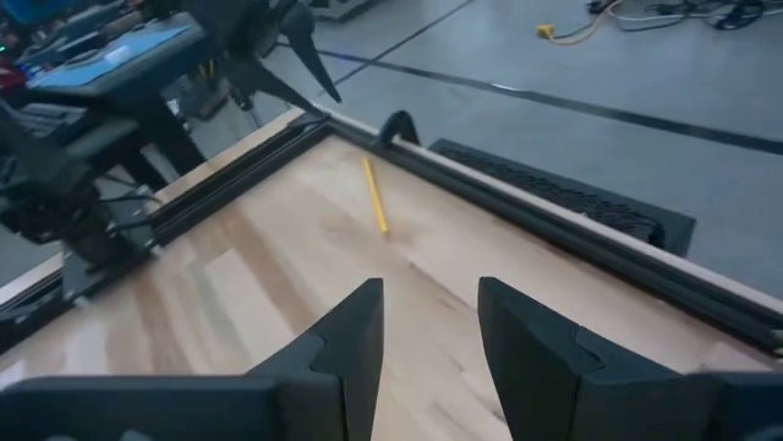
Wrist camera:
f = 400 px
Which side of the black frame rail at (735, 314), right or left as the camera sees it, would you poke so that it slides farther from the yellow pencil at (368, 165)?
left

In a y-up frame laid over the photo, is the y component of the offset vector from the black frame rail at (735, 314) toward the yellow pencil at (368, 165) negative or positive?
positive

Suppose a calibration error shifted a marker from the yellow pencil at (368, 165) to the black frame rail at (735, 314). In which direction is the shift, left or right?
right

